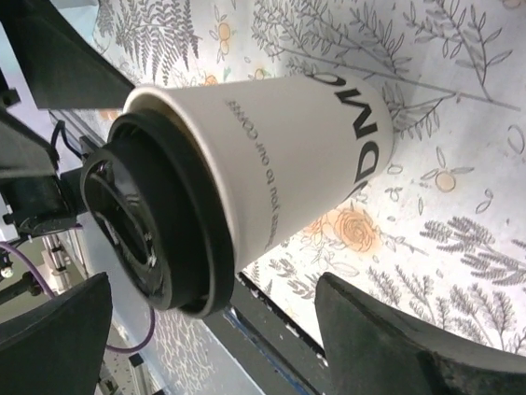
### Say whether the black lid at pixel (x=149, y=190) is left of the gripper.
Yep

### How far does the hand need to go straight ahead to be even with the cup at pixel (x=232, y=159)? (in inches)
0.9 in

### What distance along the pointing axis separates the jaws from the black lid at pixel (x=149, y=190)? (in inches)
0.6 in

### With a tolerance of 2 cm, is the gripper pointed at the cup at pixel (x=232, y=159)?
Nope

